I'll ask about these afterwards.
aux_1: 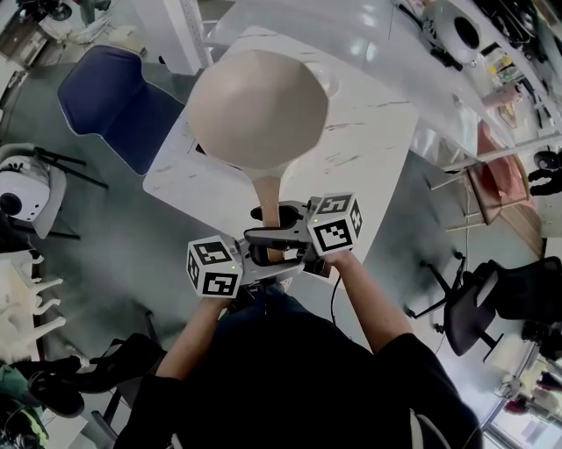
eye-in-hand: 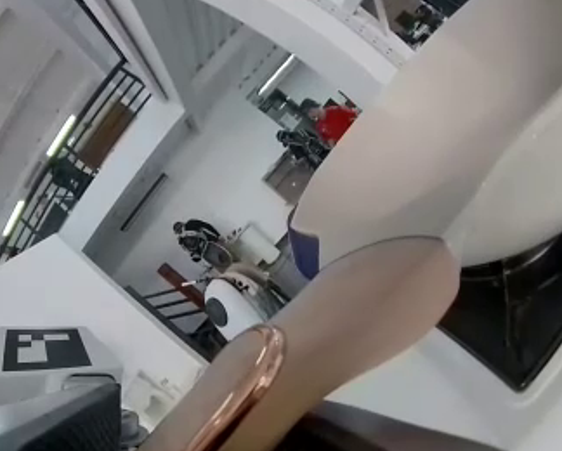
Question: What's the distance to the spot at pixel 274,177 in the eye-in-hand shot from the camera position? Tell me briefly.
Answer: Approximately 4.46 m.

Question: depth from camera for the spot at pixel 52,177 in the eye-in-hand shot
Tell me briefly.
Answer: Its depth is about 2.91 m.

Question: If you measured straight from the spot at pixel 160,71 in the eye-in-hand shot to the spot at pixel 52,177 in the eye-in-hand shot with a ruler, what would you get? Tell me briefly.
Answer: Straight line: 2.41 m.

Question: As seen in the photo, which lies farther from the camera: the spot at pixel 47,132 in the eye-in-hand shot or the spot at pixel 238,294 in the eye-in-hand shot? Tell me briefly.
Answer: I think the spot at pixel 47,132 in the eye-in-hand shot.

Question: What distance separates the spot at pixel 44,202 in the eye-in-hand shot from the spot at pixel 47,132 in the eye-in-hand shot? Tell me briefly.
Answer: approx 2.74 m

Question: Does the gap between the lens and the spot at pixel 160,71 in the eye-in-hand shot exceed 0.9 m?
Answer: Yes.

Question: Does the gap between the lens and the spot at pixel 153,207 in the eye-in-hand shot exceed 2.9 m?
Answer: Yes.

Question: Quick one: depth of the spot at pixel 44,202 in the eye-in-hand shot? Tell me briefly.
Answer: Maybe 2.97 m.

